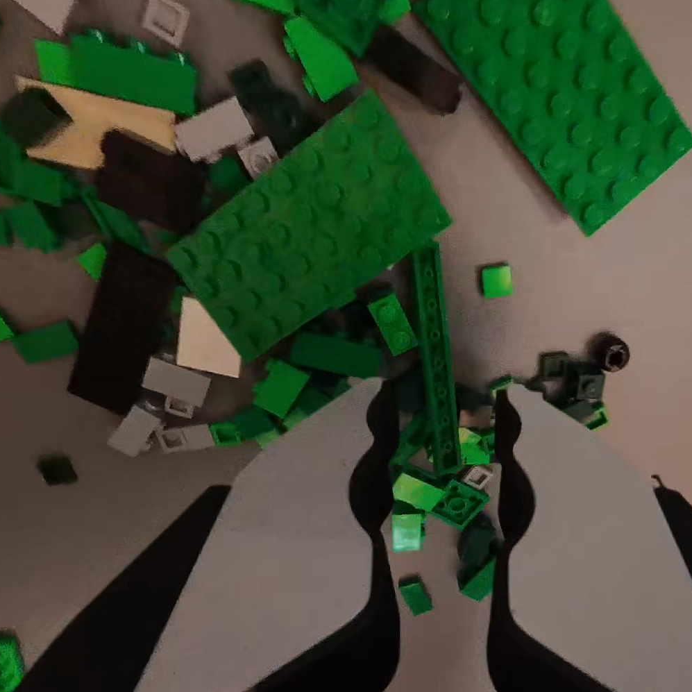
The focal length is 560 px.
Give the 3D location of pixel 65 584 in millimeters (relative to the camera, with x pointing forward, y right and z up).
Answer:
(205, -95, -86)

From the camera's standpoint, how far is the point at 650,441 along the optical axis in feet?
0.559

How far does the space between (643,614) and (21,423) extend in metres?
0.176

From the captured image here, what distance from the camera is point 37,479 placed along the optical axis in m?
0.188

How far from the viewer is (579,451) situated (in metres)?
0.094

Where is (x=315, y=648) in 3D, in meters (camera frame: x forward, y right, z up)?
(0.064, -0.003, -0.037)

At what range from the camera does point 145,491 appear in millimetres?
188

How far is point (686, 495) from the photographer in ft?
0.582

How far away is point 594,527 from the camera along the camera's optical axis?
0.076m

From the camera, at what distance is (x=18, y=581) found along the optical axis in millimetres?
205

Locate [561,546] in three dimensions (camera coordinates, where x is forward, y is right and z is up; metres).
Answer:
(0.074, 0.032, -0.030)

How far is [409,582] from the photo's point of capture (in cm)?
19.6

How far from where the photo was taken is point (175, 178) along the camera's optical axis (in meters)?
0.142
